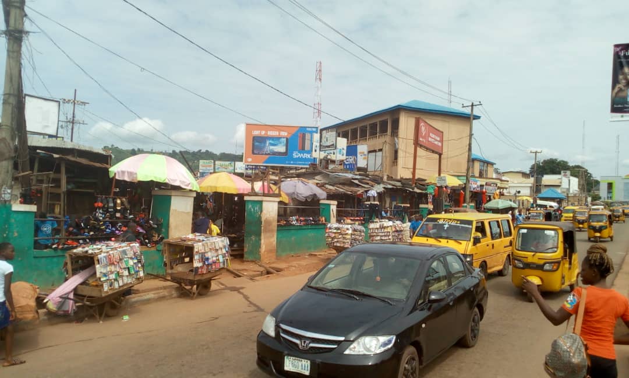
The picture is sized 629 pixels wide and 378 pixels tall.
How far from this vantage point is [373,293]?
4.61 metres

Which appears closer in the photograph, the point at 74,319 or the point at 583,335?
the point at 583,335

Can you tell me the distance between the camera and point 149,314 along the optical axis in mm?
7477

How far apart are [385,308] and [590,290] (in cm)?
187

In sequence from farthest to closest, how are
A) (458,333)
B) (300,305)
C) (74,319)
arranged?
(74,319)
(458,333)
(300,305)

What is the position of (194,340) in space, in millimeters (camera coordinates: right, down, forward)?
(-1797, 2278, 5969)

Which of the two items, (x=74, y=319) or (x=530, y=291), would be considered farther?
(x=74, y=319)

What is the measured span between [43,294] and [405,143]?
33.0 metres

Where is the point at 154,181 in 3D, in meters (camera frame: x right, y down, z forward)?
(-4.74, -0.22, 11.78)

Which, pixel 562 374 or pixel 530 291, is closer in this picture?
pixel 562 374

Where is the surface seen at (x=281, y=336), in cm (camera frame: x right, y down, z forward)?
(-34, 149, 402)

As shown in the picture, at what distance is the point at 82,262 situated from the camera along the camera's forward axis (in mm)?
7199

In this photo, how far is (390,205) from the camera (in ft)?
84.9

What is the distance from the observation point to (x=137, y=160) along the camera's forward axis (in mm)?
10828

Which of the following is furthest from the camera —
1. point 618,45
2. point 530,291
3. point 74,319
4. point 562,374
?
point 618,45

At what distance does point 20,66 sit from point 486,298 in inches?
391

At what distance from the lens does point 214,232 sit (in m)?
11.3

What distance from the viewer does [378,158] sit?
125ft

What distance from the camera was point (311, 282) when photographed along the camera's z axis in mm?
5086

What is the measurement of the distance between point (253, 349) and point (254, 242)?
780cm

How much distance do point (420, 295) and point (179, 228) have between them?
8030 mm

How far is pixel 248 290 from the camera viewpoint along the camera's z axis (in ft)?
31.5

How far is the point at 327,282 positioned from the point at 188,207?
23.5 ft
